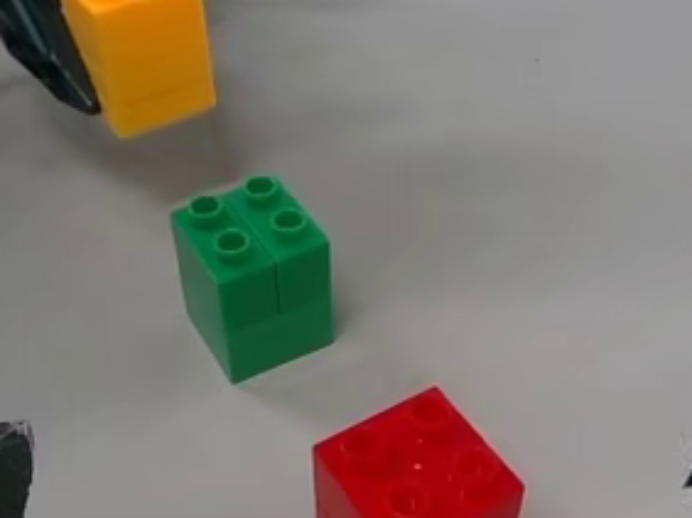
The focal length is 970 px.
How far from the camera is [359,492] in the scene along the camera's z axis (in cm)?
18.5

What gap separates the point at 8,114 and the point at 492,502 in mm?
235

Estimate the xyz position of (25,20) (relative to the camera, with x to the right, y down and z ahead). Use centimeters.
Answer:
(-9.2, -6.8, 27.8)

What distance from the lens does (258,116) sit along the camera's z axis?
1.094 feet

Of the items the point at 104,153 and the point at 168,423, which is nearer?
the point at 168,423

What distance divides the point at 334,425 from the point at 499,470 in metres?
0.062

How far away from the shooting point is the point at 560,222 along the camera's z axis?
29.2 centimetres

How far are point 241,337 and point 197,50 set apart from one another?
0.265 ft

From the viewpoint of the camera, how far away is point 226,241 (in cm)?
23.6

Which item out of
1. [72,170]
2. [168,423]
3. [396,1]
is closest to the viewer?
[168,423]

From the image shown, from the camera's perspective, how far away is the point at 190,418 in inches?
9.49

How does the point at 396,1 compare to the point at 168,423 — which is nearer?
the point at 168,423

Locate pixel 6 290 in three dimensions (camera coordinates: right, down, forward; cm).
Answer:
(-9.9, 0.9, 27.5)

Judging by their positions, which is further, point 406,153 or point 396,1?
point 396,1

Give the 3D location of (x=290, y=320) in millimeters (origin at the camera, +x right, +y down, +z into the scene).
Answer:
(-14, 16, 248)

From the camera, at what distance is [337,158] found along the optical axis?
1.038 feet

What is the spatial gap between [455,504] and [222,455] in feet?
0.231

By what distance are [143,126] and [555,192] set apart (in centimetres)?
12.5

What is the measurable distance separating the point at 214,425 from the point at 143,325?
0.042m

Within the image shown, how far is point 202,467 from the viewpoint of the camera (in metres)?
0.230

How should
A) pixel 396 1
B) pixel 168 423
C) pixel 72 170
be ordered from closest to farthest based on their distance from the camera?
1. pixel 168 423
2. pixel 72 170
3. pixel 396 1

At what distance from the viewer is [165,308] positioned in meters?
0.270

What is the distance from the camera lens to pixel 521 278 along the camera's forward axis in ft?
0.903
